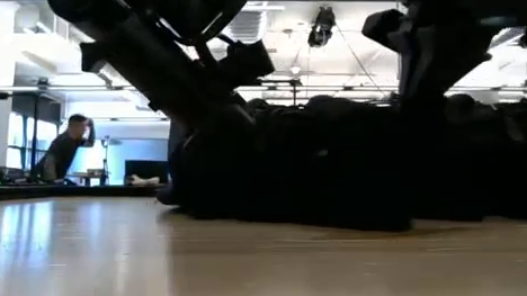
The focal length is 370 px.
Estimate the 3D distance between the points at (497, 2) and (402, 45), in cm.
9.9
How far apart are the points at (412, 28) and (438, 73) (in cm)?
4.8
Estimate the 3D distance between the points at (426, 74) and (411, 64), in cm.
2.2
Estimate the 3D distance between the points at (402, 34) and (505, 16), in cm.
7.9
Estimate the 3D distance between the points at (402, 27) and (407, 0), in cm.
2.3
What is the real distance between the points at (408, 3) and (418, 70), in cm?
6.5
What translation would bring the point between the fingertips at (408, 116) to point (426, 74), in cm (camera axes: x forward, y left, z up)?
-1.9, -0.7, 3.3
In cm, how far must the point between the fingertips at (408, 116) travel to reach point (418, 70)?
4.0
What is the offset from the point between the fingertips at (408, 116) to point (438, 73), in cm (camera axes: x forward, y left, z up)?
-1.5, -1.9, 3.4
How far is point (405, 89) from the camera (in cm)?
31.9
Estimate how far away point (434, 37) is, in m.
0.29
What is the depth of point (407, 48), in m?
0.32
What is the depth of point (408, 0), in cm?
32.3
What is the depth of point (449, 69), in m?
0.30
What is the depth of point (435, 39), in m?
0.29
